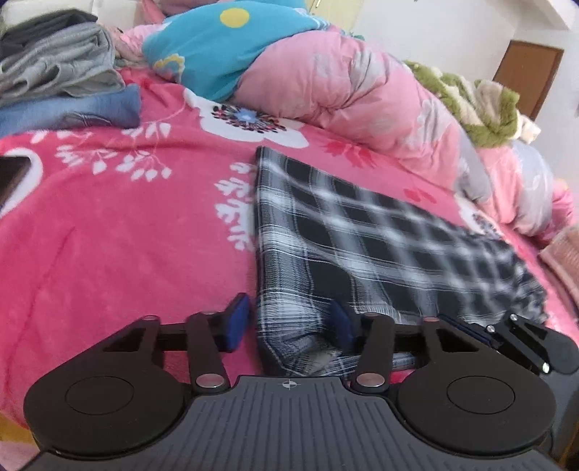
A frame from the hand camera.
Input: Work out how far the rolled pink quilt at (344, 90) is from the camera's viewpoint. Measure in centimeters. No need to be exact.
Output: 47 cm
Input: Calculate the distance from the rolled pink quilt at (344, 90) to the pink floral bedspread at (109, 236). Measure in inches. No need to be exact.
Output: 19 in
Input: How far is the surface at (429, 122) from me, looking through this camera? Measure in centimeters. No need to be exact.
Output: 51 cm
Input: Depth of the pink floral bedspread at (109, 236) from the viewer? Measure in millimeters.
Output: 157 mm
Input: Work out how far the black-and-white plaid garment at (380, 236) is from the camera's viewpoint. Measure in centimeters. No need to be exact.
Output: 27 cm
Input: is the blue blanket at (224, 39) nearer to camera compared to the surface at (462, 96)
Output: yes
